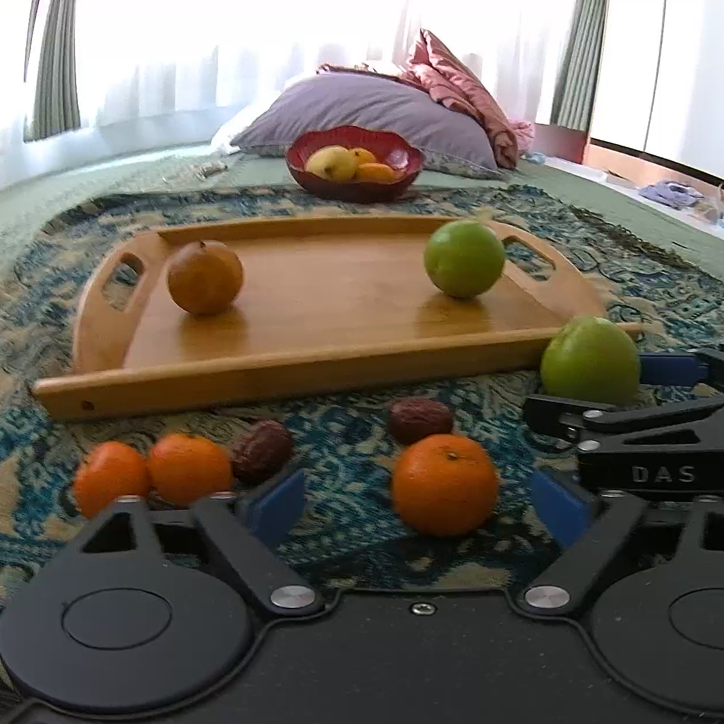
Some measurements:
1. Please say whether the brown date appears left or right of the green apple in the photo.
left
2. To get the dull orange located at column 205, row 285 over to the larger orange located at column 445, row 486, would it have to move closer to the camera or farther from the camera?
closer
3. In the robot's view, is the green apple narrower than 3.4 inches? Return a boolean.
true
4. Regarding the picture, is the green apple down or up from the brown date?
up
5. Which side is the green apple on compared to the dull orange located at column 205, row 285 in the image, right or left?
right
